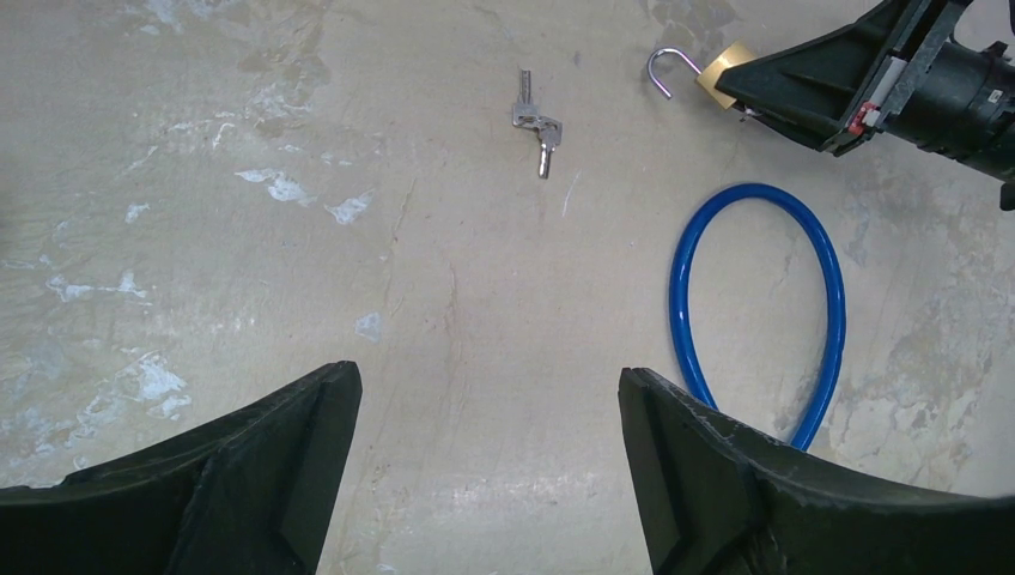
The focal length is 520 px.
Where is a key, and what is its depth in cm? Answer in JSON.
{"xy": [527, 110], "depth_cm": 34.5}
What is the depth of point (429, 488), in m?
0.312
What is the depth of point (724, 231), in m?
0.400
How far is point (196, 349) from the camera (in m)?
0.273
